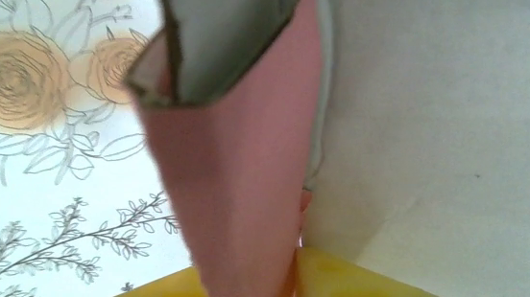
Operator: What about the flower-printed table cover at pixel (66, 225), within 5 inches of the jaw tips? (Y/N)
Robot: Y.
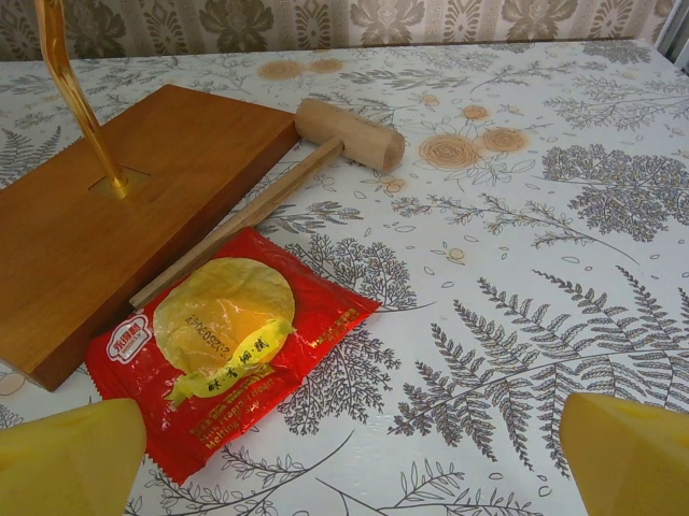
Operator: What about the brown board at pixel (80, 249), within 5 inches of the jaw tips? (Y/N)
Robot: N.
